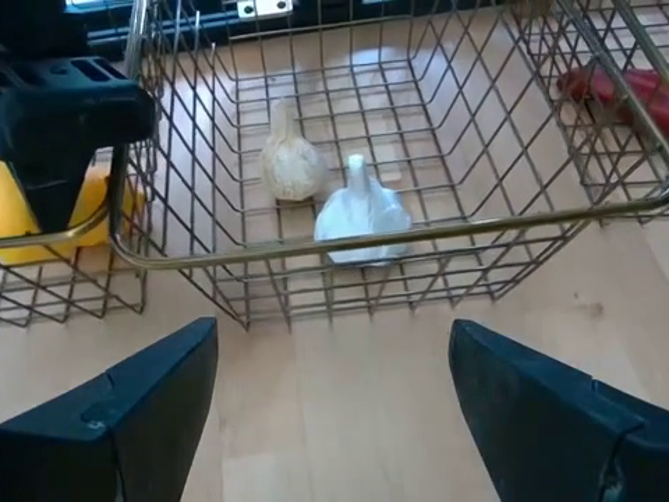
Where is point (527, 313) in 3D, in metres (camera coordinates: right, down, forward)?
(0.115, 0.037, 0.279)

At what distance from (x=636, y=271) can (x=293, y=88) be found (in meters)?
0.283

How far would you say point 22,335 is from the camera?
0.271 metres

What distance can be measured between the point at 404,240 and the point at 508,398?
8.6cm

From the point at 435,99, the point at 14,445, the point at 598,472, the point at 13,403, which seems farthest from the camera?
the point at 435,99

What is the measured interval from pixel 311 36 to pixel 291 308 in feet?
0.894

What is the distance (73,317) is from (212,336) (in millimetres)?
231

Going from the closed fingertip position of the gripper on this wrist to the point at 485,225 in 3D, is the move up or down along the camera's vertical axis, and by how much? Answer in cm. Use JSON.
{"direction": "up", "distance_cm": 2.9}

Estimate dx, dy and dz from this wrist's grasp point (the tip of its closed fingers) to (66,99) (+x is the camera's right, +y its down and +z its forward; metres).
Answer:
(-0.091, -0.071, 0.034)

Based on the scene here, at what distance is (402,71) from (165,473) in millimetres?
380

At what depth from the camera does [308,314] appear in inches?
10.99

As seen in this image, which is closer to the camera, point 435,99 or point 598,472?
point 598,472

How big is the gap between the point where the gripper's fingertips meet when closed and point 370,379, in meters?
0.159

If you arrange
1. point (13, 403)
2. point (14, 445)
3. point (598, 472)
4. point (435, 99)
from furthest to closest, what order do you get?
point (435, 99), point (13, 403), point (598, 472), point (14, 445)

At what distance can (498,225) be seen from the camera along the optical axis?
6.43 inches

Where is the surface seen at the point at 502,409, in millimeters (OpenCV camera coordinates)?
(31, 29, 86)

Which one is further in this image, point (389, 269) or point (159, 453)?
point (389, 269)

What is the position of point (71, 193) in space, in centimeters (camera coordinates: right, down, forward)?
(-11.9, -2.6, 19.4)

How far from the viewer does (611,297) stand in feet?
0.931

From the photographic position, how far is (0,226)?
255 mm

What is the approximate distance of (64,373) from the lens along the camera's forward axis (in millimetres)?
259

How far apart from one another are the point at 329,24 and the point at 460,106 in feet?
0.489

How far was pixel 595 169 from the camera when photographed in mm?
334

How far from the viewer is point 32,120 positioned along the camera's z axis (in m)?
0.139

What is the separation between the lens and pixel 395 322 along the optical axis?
0.276m

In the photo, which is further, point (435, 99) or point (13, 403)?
point (435, 99)

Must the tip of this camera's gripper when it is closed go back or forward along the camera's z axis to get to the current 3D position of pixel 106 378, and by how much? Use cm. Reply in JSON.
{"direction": "back", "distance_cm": 4.1}
